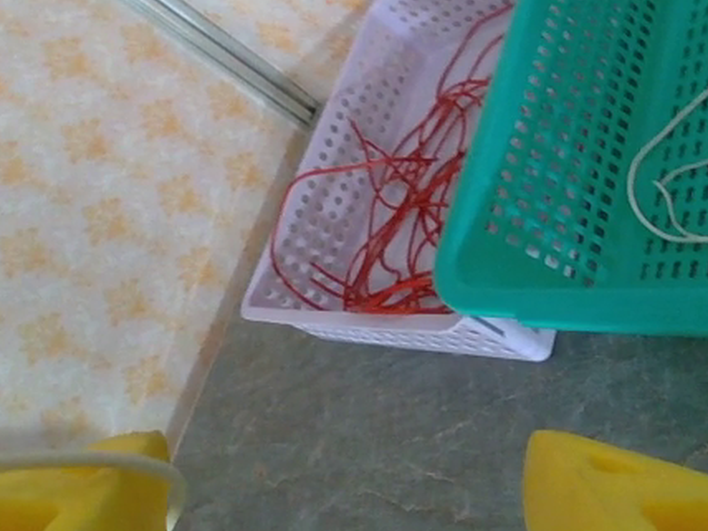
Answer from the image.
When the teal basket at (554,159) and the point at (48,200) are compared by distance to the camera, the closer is the teal basket at (554,159).
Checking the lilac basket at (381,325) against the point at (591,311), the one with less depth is the point at (591,311).
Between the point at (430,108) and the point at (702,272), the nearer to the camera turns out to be the point at (702,272).
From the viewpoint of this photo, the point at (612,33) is 16 inches away.
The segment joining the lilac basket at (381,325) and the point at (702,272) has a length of 7 inches.
